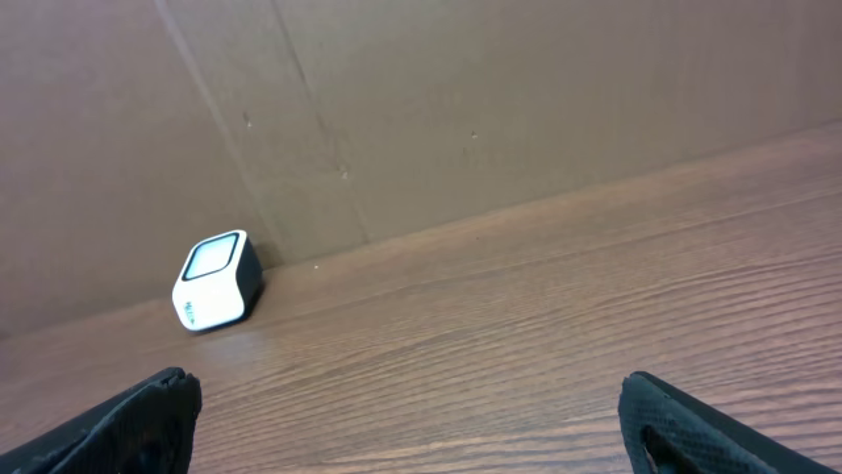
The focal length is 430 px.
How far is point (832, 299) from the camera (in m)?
0.31
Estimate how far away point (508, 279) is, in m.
0.46
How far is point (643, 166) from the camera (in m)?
0.59
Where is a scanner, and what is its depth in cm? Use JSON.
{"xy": [215, 279], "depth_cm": 54.3}
